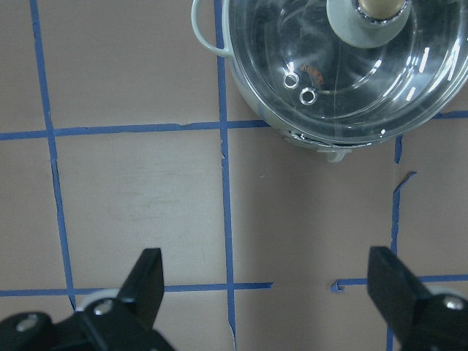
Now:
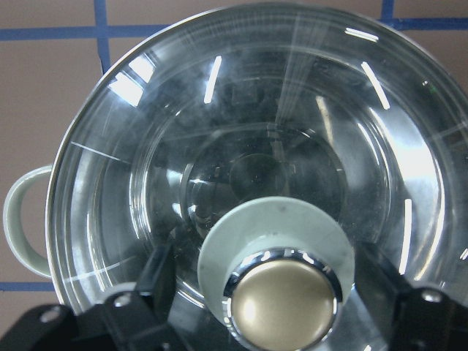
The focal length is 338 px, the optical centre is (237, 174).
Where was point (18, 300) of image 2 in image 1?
[154, 142]
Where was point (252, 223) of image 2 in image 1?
out of view
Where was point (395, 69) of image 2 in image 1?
out of view
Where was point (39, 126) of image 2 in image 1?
[171, 17]
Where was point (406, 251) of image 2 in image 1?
[427, 49]
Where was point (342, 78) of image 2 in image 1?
out of view
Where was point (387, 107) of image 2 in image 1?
out of view
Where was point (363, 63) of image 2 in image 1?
out of view
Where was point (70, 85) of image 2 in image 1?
out of view
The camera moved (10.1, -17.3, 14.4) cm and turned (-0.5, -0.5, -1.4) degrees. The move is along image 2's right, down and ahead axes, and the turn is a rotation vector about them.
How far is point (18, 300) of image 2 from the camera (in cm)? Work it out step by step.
In image 1: (154, 142)
Lens distortion: small
Without the rotation = (154, 142) rotated by (0.5, 0.5, 1.4) degrees = (158, 137)
Shift in y = 137 − 300 = -163 px
Pixels from centre = 137 − 174 = -37 px
Depth = (focal length × move down − pixels from centre × move ahead) / shift = (338 × (-17.3) − (-37) × 14.4) / (-163) = (-5847.4 − (-532.8)) / (-163) = -5314.6 / (-163) = 32.6 cm
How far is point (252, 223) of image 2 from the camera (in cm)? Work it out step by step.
In image 1: out of view, so can't triangulate
Depth by eye ≈ 14.1 cm
